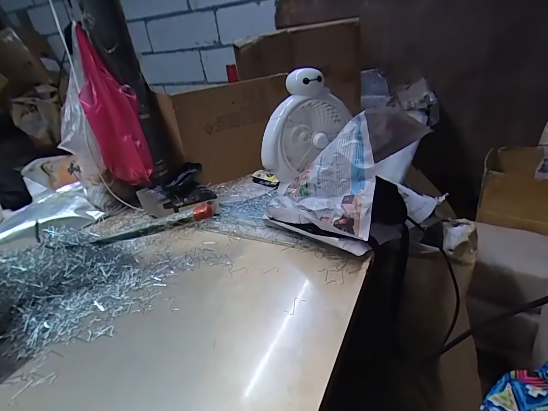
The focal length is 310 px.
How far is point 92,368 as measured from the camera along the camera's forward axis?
409mm

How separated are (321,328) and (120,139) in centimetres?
57.3

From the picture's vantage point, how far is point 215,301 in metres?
0.494

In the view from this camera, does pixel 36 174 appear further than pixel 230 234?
Yes

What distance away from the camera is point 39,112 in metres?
2.155

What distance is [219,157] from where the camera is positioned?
908 mm

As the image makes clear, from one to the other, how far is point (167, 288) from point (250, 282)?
140 mm

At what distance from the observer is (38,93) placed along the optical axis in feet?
7.060

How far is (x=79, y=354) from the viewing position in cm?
43.3

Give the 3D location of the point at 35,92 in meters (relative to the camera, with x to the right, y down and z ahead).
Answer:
(-1.624, -0.772, 2.139)

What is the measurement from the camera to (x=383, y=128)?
22.79 inches

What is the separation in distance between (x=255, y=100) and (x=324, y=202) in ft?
1.396

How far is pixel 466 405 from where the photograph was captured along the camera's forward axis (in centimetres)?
85.2

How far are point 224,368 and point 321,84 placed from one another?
606mm

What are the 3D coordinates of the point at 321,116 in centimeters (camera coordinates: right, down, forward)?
(11.9, -22.5, 79.1)

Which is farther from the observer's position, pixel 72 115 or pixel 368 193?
pixel 72 115

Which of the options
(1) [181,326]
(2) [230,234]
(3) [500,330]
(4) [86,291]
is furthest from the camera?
(3) [500,330]

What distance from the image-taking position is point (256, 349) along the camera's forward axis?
40.8 centimetres

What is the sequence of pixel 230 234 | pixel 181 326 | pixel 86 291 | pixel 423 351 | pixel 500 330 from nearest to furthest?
pixel 181 326 < pixel 86 291 < pixel 230 234 < pixel 423 351 < pixel 500 330

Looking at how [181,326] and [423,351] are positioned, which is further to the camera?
[423,351]

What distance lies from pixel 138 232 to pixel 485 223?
1.146m

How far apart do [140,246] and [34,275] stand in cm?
17.8

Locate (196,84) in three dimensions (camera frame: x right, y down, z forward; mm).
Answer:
(-516, -802, 2078)
